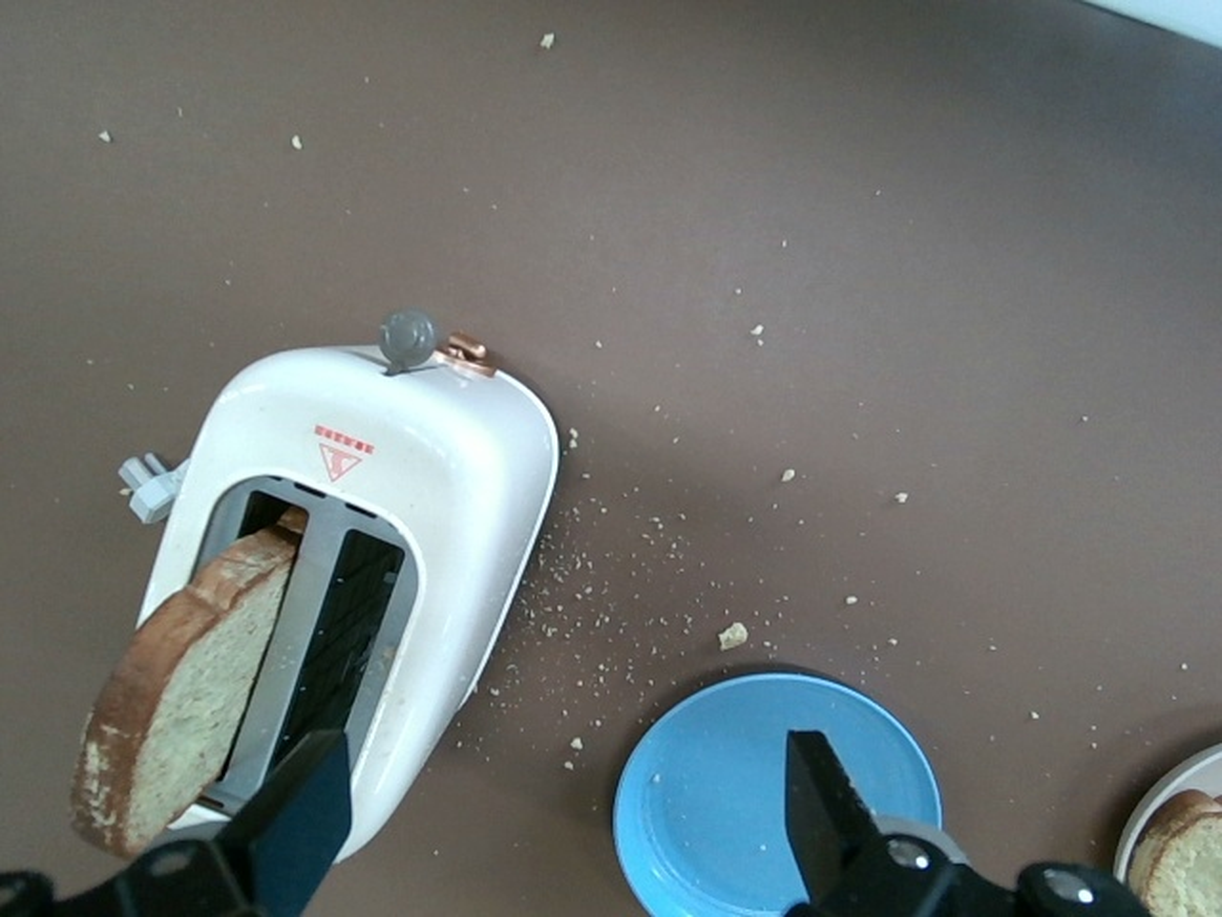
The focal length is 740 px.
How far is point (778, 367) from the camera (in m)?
0.430
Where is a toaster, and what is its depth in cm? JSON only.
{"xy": [413, 453], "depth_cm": 28.4}
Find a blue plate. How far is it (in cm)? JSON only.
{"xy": [701, 849], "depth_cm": 47.5}
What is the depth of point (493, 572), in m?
0.322
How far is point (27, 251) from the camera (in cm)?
44.2
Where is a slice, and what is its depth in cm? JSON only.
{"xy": [163, 725], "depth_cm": 24.3}
